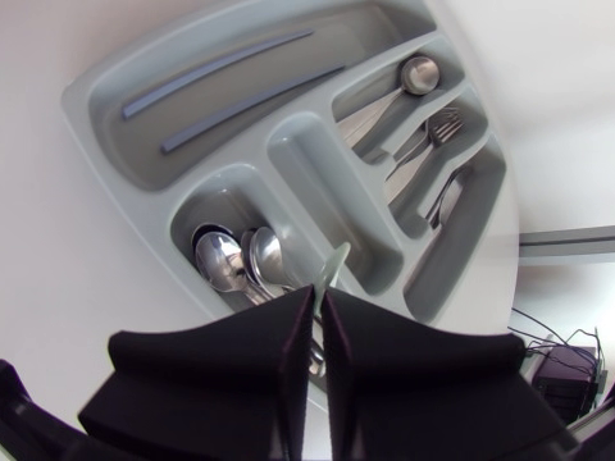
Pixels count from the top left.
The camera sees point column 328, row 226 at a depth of 8.1 in.
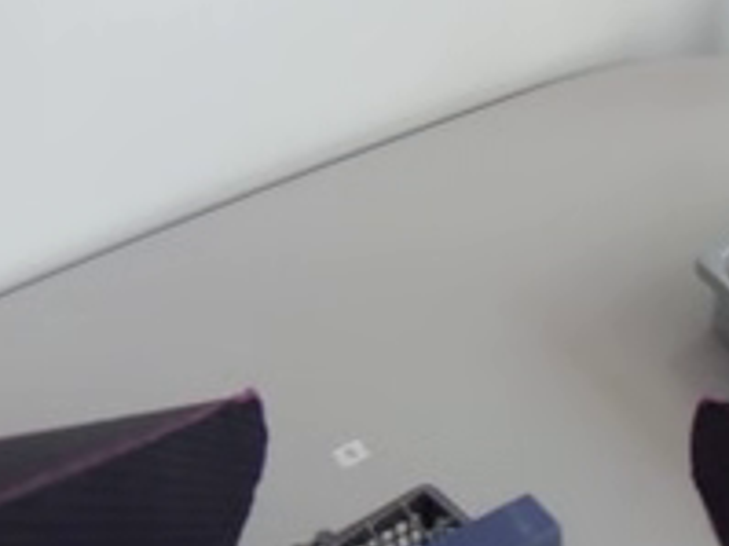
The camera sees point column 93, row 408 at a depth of 21.3 in.
